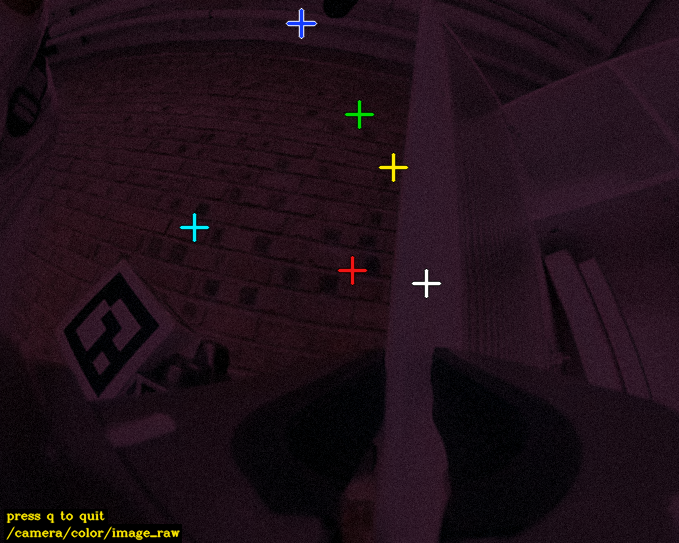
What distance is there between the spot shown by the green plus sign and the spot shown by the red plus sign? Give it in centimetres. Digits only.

54.7

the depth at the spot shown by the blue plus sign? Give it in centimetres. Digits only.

81.4

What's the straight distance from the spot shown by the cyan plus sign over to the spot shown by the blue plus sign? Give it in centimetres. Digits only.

101.0

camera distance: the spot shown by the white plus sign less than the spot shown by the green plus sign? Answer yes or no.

yes

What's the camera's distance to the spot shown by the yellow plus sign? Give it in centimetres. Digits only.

66.0

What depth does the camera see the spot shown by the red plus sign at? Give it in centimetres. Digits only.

56.8

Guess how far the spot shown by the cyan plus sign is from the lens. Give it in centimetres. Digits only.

60.3

